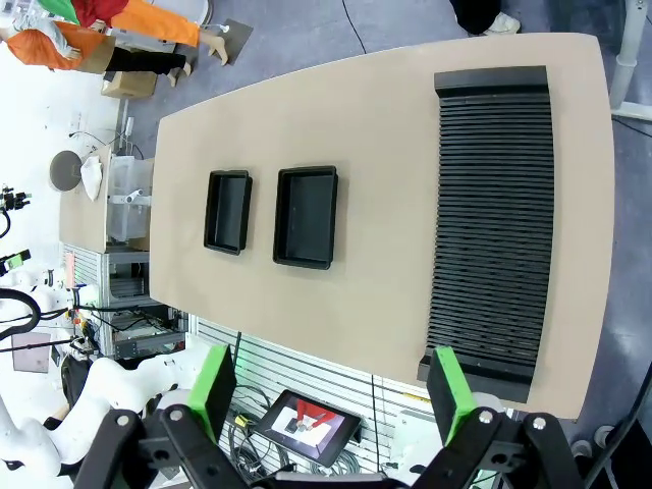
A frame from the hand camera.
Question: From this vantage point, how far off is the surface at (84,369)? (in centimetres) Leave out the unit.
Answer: 173.7

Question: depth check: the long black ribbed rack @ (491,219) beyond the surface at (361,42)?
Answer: no

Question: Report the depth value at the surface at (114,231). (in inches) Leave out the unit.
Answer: 81.5

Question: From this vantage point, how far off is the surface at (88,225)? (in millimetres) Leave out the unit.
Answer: 1864

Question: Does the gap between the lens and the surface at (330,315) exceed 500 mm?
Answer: yes

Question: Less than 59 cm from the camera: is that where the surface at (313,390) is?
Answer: no

